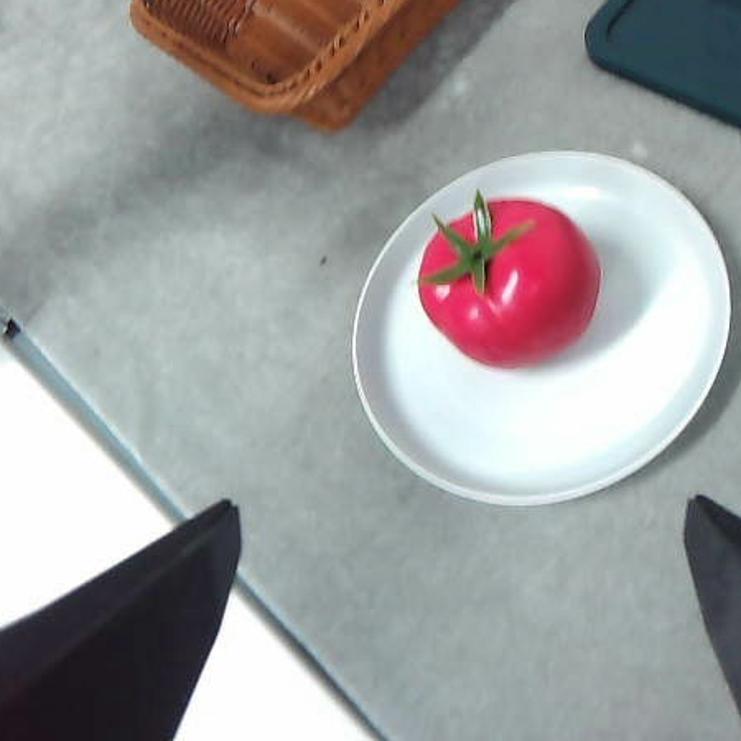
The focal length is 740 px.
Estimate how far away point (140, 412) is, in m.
0.43
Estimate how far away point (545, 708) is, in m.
0.30
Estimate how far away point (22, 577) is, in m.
0.41
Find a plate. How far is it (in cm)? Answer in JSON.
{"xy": [615, 397], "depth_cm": 34.5}
